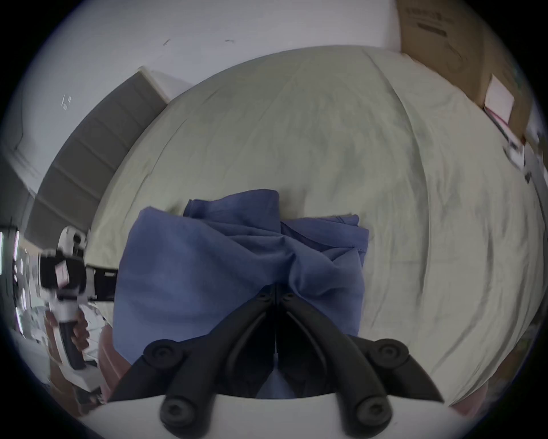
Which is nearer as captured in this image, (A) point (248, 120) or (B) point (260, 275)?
(B) point (260, 275)

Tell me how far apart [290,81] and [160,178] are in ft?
1.071

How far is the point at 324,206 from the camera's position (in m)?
0.130

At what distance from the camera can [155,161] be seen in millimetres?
288

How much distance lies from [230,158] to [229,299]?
0.536ft

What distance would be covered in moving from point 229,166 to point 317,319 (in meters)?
0.182

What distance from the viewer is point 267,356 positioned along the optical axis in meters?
0.070

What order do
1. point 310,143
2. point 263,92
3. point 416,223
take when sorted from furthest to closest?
point 263,92, point 310,143, point 416,223

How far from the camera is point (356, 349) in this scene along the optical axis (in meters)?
0.043

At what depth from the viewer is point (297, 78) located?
261 mm

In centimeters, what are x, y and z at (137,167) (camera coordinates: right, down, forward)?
(-38.4, -14.8, 33.6)

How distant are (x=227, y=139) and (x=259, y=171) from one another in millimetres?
101

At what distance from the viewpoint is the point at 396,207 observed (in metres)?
0.110

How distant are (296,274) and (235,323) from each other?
0.179ft

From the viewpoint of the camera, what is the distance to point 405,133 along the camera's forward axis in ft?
0.438

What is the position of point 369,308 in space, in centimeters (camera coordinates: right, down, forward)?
(6.7, 6.2, 8.9)

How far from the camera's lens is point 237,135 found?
8.41 inches

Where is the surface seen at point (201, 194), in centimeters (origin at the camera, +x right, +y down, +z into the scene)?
(-8.8, -3.1, 18.3)

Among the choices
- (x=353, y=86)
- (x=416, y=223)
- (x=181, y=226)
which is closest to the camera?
(x=416, y=223)

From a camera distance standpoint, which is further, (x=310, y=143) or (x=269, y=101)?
(x=269, y=101)

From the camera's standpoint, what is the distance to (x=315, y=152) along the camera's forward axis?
156mm

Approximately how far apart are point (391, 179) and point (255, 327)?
0.508 ft
